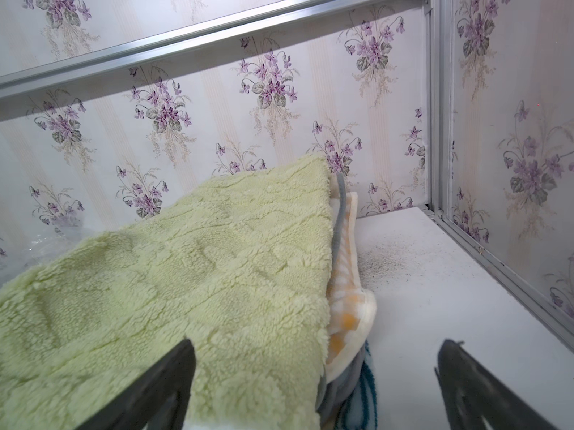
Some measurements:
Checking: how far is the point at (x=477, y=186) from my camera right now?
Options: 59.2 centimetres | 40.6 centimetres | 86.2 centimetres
40.6 centimetres
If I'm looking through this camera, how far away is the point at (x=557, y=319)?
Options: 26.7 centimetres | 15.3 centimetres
26.7 centimetres
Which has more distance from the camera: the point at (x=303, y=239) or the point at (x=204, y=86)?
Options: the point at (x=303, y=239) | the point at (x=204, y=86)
the point at (x=204, y=86)
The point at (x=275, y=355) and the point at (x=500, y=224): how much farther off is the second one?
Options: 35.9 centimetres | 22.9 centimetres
22.9 centimetres
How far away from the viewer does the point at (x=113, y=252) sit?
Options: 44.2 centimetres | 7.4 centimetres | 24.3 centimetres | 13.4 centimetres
24.3 centimetres
